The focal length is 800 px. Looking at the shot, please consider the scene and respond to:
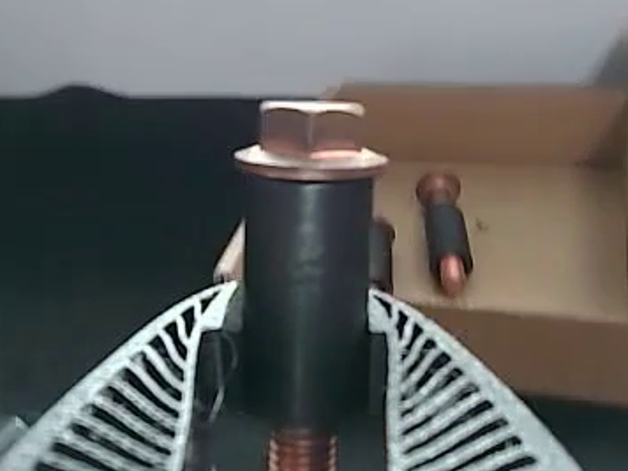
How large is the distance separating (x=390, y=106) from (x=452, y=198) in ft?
0.24

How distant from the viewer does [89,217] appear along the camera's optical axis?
45.4 centimetres

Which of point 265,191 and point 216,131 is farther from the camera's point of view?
point 216,131

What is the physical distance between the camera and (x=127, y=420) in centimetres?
9.8

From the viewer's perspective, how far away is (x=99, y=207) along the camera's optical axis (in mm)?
462

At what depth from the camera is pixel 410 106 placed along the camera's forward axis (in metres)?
0.42

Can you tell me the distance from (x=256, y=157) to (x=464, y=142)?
31.5cm

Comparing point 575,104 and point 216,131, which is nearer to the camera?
point 575,104

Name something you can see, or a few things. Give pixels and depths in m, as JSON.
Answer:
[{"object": "held sleeve", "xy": [300, 277], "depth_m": 0.116}]

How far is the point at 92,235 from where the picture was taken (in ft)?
1.43

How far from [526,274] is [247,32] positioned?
25.6 cm

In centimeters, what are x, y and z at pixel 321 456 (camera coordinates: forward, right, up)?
(12.4, 0.1, -3.3)

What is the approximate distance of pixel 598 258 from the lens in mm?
342

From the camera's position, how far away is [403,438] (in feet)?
0.33

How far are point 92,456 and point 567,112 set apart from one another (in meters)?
0.35

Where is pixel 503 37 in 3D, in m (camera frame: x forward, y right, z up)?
(0.462, 0.111, 0.115)

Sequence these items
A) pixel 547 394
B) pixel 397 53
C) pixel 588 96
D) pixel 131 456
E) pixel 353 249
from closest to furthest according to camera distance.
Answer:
pixel 131 456 < pixel 353 249 < pixel 547 394 < pixel 588 96 < pixel 397 53

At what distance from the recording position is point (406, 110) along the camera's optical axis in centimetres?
41.7
